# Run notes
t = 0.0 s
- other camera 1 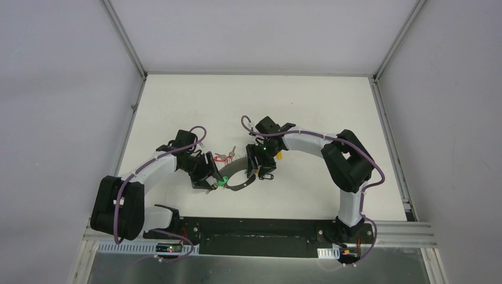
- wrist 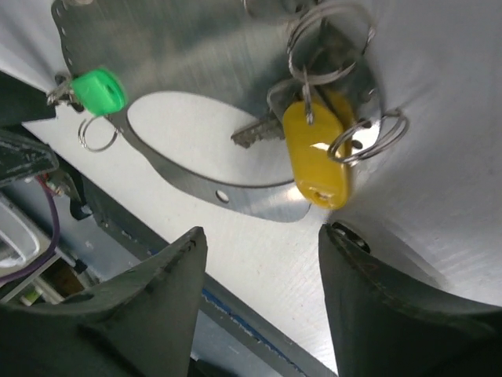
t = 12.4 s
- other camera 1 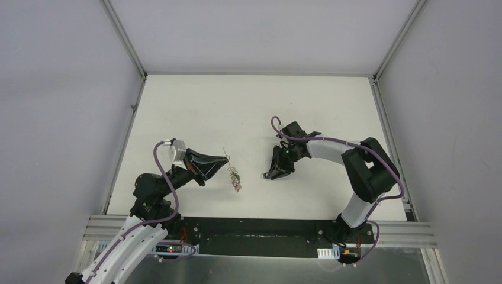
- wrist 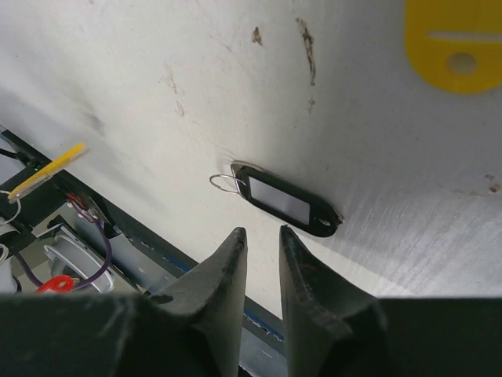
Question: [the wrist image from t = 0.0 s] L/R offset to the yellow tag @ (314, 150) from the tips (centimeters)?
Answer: 1.8 cm to the right

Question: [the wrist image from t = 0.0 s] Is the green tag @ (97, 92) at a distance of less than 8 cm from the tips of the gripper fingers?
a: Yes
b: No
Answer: b

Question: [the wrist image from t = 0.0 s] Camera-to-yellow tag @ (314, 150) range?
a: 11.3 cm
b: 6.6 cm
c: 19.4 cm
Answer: a

